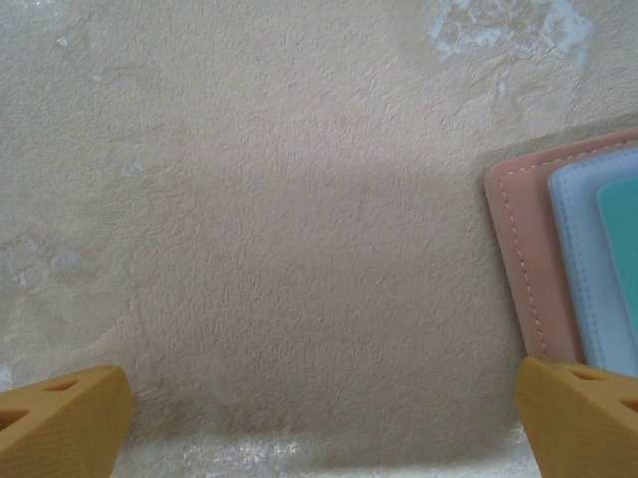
**Question:** Relative to my gripper, is the card holder seen at <603, 319> on the left or the right?
[A] left
[B] right
**Answer:** B

**Question:** Side of the teal credit card seen at <619, 196> with respect to the end effector: left or right?
[A] left
[B] right
**Answer:** B

**Question:** How far forward must the end effector still travel before its fingertips draw level with the teal credit card seen at <619, 196>?
**Answer:** 1.6 cm

**Question:** In the wrist cam, what up/down offset separates the end effector's pointing axis from the teal credit card seen at <619, 196>?
[A] up: 4.1 cm
[B] down: 4.1 cm
**Answer:** A

